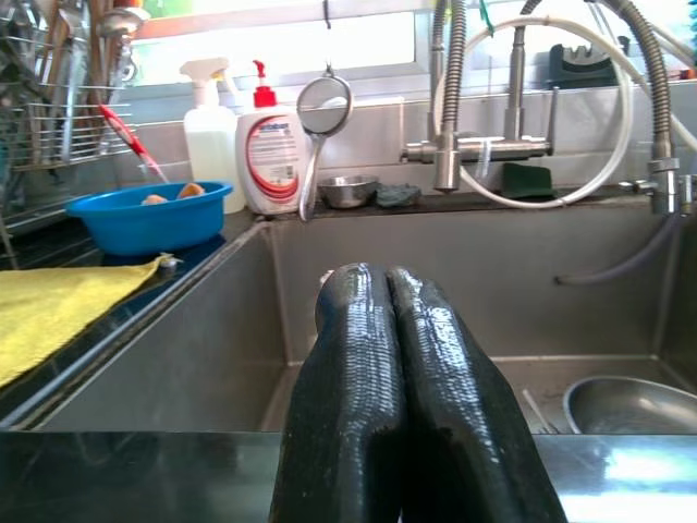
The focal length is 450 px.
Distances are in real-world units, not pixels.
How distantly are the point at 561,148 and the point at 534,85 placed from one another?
10.8cm

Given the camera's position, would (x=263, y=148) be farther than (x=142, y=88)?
No

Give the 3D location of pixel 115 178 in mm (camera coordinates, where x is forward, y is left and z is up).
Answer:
(649, 366, 125)

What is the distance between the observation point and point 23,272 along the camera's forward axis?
40.8 cm

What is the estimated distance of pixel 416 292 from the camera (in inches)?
3.22

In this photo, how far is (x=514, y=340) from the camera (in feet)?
1.991

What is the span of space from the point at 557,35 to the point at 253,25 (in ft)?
1.369

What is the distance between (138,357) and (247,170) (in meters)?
0.330

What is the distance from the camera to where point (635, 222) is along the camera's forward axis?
1.755ft

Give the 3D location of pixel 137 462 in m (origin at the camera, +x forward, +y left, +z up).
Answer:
(0.166, 0.085, -0.078)

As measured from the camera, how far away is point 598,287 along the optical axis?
0.569 meters

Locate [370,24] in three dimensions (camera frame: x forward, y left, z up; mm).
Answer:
(629, -20, 346)

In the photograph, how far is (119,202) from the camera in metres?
0.504

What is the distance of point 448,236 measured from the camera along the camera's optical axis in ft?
1.867

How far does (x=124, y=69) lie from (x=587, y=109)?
0.615 metres

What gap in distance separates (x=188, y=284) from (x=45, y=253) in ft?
0.764

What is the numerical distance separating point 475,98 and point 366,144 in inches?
6.10

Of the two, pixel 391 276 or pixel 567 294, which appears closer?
pixel 391 276

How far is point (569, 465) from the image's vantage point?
0.481ft

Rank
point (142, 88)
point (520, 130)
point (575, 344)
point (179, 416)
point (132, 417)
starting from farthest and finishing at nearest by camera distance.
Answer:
1. point (142, 88)
2. point (575, 344)
3. point (520, 130)
4. point (179, 416)
5. point (132, 417)

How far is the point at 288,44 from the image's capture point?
644 mm

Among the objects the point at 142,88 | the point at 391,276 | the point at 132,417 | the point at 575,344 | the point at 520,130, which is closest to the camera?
the point at 391,276

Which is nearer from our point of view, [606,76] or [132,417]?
[132,417]
